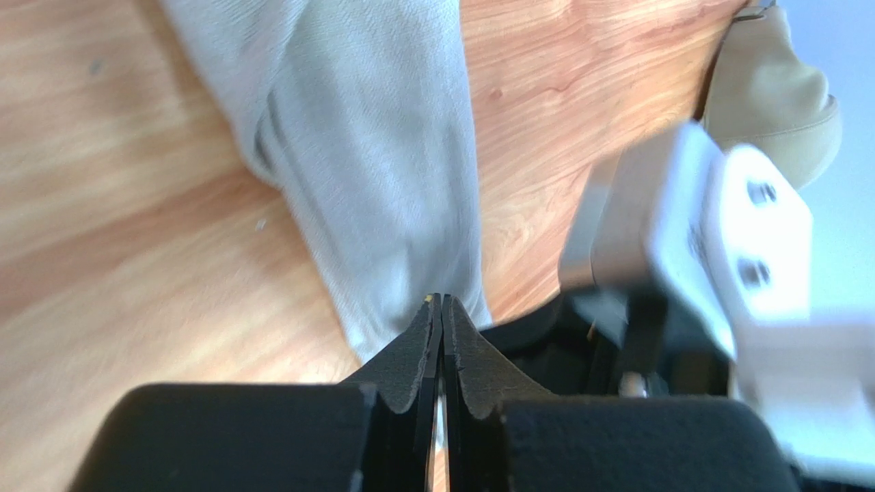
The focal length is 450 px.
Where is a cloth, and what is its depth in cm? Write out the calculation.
Pixel: (770, 103)
Edge pixels: (716, 59), (841, 125)
Size in the image = sqrt((841 - 716)**2 + (125 - 59)**2) = 141 px
Actual size ~ 12.0 cm
Depth = focal length * actual size / size in the image = 450 * 12.0 / 141 = 38.3 cm
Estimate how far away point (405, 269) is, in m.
0.205
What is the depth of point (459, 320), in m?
0.119
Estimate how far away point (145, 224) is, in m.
0.135
